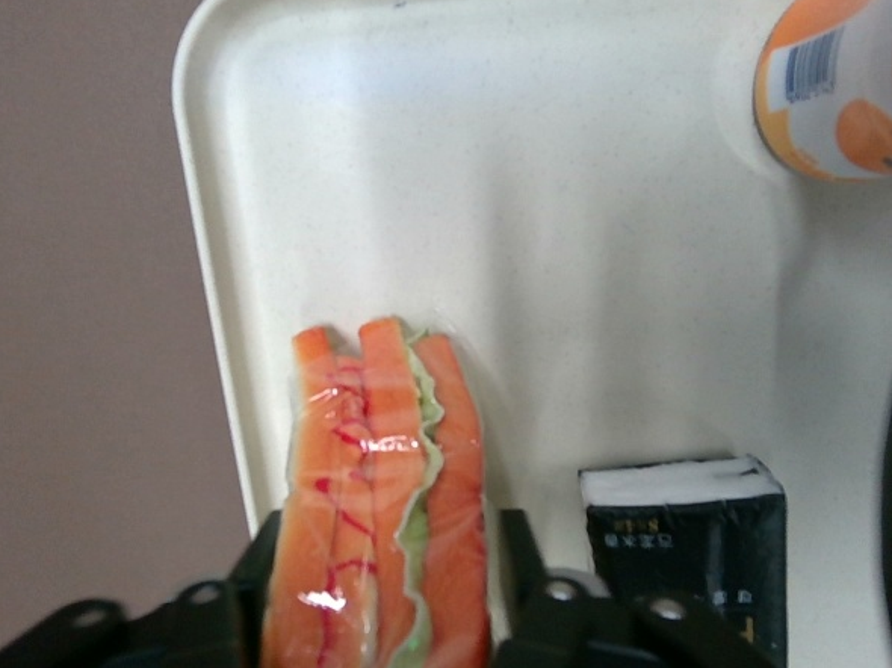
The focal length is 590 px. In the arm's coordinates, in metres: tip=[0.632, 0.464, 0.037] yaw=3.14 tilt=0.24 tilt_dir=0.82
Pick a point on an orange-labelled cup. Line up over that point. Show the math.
Orange-labelled cup: at (841, 74)
Spot straight below the gripper: (428, 459)
Offset right in the image ≈ 0.090 m
Offset up in the image ≈ 0.109 m
Image right, in the arm's axes = (cos(yaw), sin(yaw)) = (cos(3.14), sin(3.14)) = (-1.000, 0.002)
Image up, in the arm's axes = (-sin(yaw), cos(yaw)) = (-0.002, -1.000)
Move = offset right · image right + offset up · image up = 0.090 · (-1.000, 0.002) + 0.109 · (-0.002, -1.000) = (-0.090, -0.109) m
Target = tip + move = (0.632, 0.464) + (-0.090, -0.109) = (0.542, 0.355) m
Length of the move = √((-0.090)² + (-0.109)²) = 0.141 m
Lined up before the move (within 0.02 m)? 0.141 ≥ 0.02, so no
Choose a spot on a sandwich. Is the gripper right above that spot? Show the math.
Sandwich: at (384, 514)
Spot straight below the gripper: (428, 459)
Offset right in the image ≈ 0.003 m
Offset up in the image ≈ 0.022 m (measured in the arm's xy plane; from this camera angle, the point appears below the landing spot)
Image right, in the arm's axes = (cos(yaw), sin(yaw)) = (cos(3.14), sin(3.14)) = (-1.000, 0.002)
Image up, in the arm's axes = (-sin(yaw), cos(yaw)) = (-0.002, -1.000)
Move = offset right · image right + offset up · image up = 0.003 · (-1.000, 0.002) + 0.022 · (-0.002, -1.000) = (-0.003, -0.022) m
Target = tip + move = (0.632, 0.464) + (-0.003, -0.022) = (0.629, 0.442) m
Length of the move = √((-0.003)² + (-0.022)²) = 0.022 m
Lined up (within 0.02 m)? 0.022 ≥ 0.02, so no
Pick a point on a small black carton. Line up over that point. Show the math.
Small black carton: at (685, 549)
Spot straight below the gripper: (428, 459)
Offset right in the image ≈ 0.075 m
Offset up in the image ≈ -0.008 m
Image right, in the arm's axes = (cos(yaw), sin(yaw)) = (cos(3.14), sin(3.14)) = (-1.000, 0.002)
Image up, in the arm's axes = (-sin(yaw), cos(yaw)) = (-0.002, -1.000)
Move = offset right · image right + offset up · image up = 0.075 · (-1.000, 0.002) + (-0.008) · (-0.002, -1.000) = (-0.075, 0.008) m
Target = tip + move = (0.632, 0.464) + (-0.075, 0.008) = (0.557, 0.472) m
Length of the move = √((-0.075)² + 0.008²) = 0.075 m
Lined up before the move (within 0.02 m)? 0.075 ≥ 0.02, so no
